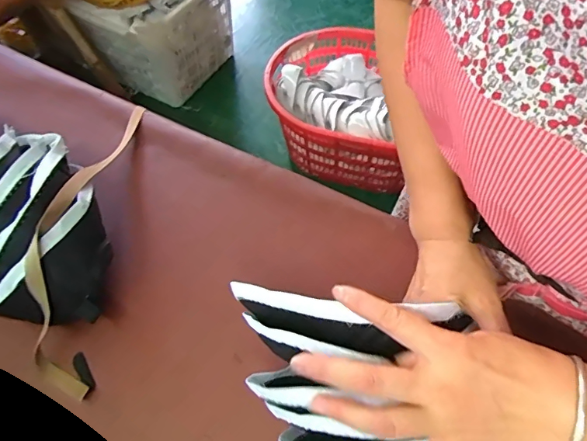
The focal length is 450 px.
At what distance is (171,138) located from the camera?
2.158 feet

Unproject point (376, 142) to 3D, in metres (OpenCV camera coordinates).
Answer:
(0.217, -0.205, 1.186)

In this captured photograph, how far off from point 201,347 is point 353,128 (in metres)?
0.835

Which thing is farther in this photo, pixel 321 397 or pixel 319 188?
pixel 319 188

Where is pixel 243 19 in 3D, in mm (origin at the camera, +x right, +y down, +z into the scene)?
(-194, -778, 1750)

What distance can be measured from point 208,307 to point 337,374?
271mm

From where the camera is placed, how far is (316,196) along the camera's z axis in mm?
598

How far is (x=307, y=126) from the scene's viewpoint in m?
1.253

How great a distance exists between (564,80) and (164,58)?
1.478 metres

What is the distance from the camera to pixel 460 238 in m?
0.391

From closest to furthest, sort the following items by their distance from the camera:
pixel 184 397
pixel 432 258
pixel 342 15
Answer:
pixel 432 258 < pixel 184 397 < pixel 342 15

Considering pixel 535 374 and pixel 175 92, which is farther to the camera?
pixel 175 92

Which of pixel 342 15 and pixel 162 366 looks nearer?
pixel 162 366

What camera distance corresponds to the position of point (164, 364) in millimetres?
491

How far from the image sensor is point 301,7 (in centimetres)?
186.4

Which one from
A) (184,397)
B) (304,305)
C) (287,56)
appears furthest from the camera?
(287,56)

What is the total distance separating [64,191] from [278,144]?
108.5cm

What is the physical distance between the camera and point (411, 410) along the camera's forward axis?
0.921 feet

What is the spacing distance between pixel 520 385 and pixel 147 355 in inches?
15.01

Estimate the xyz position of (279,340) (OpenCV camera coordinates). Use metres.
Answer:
(-0.011, 0.097, 0.364)

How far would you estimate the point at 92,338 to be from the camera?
51.0 centimetres

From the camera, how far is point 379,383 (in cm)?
28.5
